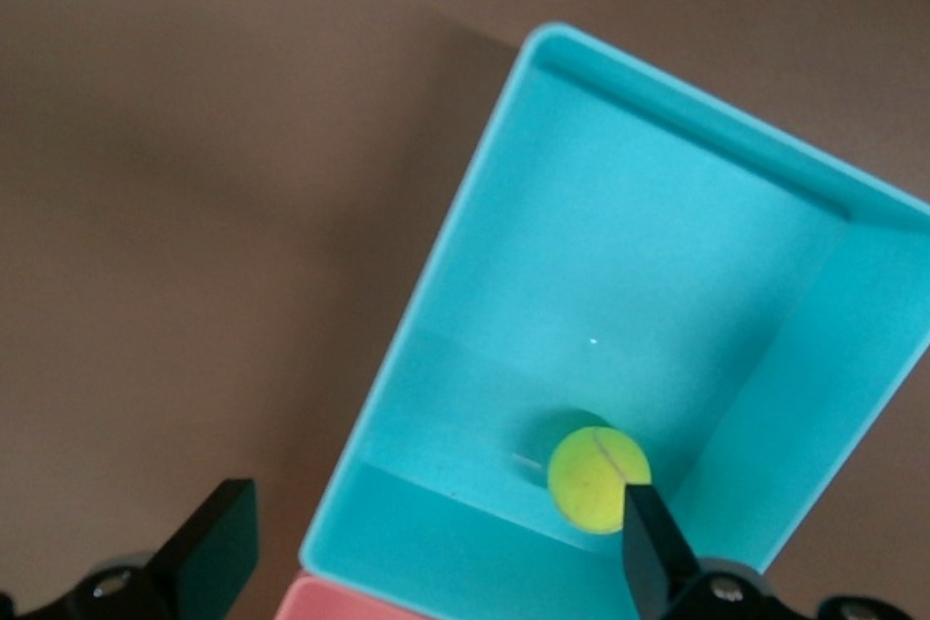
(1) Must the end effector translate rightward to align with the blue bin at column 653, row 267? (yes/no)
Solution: Yes.
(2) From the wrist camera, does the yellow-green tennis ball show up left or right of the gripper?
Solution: right
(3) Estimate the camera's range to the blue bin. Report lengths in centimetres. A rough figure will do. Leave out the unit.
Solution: 37
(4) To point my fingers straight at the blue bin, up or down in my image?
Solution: up
